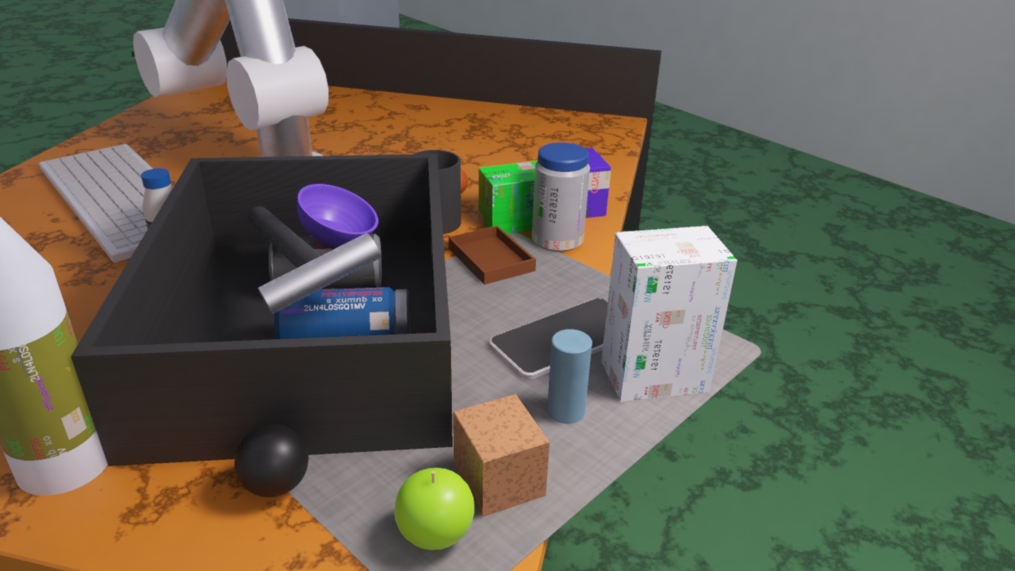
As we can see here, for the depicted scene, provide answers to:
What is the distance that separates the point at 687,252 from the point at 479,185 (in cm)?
42.8

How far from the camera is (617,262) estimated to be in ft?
2.434

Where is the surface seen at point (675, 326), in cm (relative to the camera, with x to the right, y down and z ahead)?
(15.7, 3.8, 72.9)

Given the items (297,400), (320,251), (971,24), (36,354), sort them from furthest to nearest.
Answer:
(971,24), (320,251), (297,400), (36,354)

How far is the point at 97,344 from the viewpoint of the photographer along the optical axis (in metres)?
0.637

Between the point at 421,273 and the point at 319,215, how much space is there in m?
0.144

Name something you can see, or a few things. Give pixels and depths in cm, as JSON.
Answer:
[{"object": "ball", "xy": [271, 461], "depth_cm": 62.0}, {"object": "bowl", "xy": [335, 214], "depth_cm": 90.5}]

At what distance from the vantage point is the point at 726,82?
3.302 metres

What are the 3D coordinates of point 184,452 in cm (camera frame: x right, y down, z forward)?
(-28.2, 14.6, 67.9)

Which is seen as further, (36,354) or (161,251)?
(161,251)

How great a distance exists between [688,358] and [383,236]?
0.454 m

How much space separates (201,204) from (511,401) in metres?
0.511

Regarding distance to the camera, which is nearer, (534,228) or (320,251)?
(320,251)

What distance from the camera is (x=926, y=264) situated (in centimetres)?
238.4

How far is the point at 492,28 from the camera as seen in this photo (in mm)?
4331

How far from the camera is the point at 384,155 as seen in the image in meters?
0.972

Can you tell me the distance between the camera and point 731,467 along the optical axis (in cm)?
163.2

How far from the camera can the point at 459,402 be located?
761 mm
